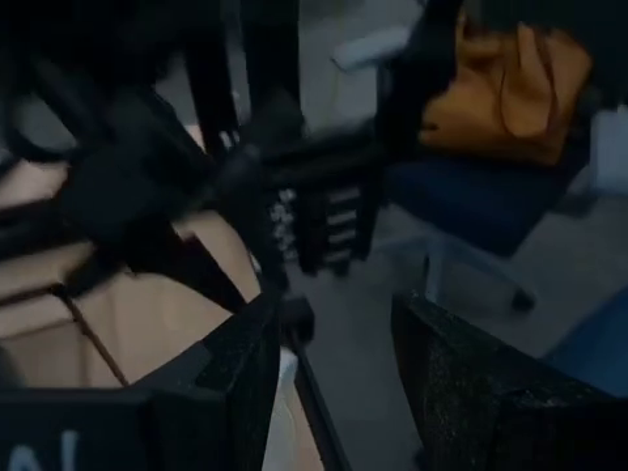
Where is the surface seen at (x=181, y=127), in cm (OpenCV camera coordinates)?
(-7.8, -6.3, 24.8)

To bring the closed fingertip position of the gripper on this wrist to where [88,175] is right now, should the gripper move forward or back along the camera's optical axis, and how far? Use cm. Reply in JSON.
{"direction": "forward", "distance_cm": 8.3}

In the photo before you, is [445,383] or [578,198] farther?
[578,198]

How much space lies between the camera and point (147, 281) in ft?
1.532

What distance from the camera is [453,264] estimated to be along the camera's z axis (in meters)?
1.577

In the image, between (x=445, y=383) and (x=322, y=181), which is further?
(x=322, y=181)

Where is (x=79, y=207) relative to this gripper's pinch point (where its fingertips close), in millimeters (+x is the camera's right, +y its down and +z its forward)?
(-119, -34, 88)

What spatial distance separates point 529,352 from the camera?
1.349m

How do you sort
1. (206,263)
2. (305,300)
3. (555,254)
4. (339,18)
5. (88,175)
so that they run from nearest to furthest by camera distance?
(88,175) → (206,263) → (305,300) → (555,254) → (339,18)

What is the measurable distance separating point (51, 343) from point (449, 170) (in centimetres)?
96.0

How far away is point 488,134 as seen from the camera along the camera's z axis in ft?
3.184

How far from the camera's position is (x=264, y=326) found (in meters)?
0.083

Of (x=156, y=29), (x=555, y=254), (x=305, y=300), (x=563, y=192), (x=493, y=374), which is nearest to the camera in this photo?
(x=493, y=374)

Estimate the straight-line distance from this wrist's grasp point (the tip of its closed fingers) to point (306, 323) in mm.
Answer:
344

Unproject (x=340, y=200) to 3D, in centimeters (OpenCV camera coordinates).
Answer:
(3.8, -4.9, 60.6)

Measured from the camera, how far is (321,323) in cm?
140.6

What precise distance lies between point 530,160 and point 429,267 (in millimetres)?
502

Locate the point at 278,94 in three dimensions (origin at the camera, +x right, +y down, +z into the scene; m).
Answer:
(-0.020, -0.078, 0.235)

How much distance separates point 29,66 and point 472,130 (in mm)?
925

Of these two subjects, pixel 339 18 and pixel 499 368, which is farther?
pixel 339 18

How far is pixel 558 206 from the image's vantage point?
41.71 inches

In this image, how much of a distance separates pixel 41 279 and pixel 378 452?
991mm

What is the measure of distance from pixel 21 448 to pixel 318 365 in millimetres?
1328

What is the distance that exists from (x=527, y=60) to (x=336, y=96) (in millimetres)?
1139

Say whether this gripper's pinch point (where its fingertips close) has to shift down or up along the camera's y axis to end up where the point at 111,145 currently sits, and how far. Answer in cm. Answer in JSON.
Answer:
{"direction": "up", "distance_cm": 6.1}

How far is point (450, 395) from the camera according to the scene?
2.98 inches

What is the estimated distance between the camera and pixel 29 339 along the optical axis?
0.250 m
